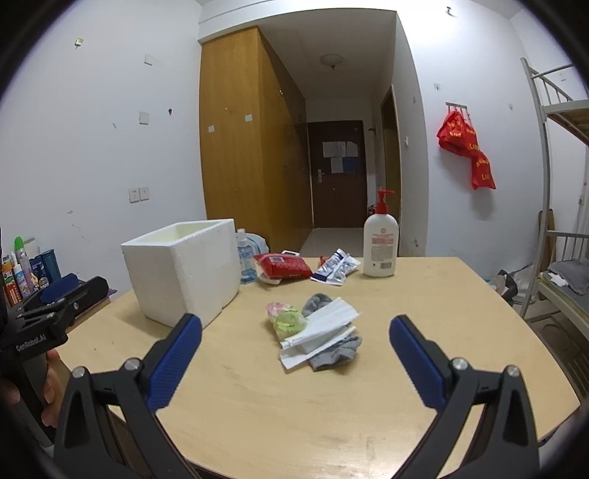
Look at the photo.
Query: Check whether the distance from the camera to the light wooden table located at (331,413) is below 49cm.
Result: Yes
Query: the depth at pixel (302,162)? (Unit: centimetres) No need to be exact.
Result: Approximately 333cm
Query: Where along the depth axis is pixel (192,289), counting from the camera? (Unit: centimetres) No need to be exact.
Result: Approximately 33cm
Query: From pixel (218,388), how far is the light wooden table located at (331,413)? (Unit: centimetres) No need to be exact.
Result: Approximately 14cm
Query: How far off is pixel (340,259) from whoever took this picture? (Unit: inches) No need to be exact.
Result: Approximately 22in
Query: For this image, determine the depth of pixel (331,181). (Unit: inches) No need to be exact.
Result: Approximately 158in
